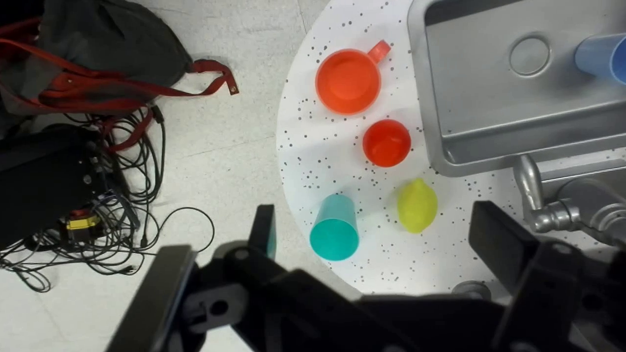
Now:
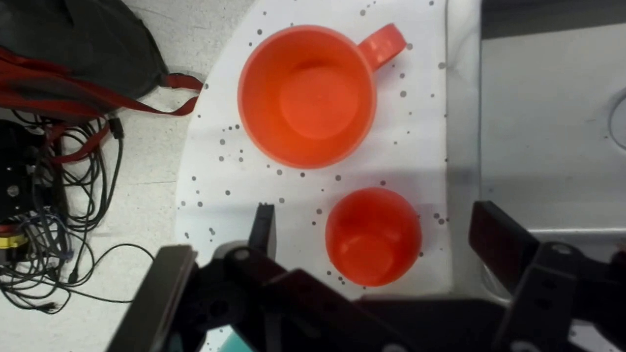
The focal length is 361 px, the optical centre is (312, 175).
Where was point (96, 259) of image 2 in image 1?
[159, 224]
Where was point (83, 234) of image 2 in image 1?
[145, 206]
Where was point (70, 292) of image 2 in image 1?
[143, 255]
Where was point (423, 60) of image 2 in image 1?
[399, 50]
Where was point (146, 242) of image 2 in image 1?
[199, 203]
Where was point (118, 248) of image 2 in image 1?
[176, 212]
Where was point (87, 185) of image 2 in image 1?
[141, 166]
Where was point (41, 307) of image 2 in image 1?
[121, 270]
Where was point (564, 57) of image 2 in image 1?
[478, 29]
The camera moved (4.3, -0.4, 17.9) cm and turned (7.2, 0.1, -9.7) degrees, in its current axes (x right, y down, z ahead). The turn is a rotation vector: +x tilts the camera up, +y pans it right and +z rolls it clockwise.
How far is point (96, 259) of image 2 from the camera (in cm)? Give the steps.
Same point in image 1: (159, 224)
Lens distortion: small
Corrected for the turn = (159, 224) rotated by (-7.2, -0.1, 9.7) degrees = (145, 244)
Shift in x = 145 - 96 = 49 px
Pixels from centre = 145 - 312 = -167 px
Depth = (focal length * move right - pixels from centre * move ahead) / shift = (361 * 4.3 - (-167) * 17.9) / 49 = (1552.3 - (-2989.3)) / 49 = 4541.6 / 49 = 92.7 cm
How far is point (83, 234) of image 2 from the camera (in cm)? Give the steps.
Same point in image 1: (145, 206)
Lens distortion: small
Corrected for the turn = (145, 206) rotated by (-7.2, -0.1, 9.7) degrees = (135, 223)
Shift in x = 135 - 83 = 52 px
Pixels from centre = 135 - 312 = -177 px
Depth = (focal length * move right - pixels from centre * move ahead) / shift = (361 * 4.3 - (-177) * 17.9) / 52 = (1552.3 - (-3168.3)) / 52 = 4720.6 / 52 = 90.8 cm
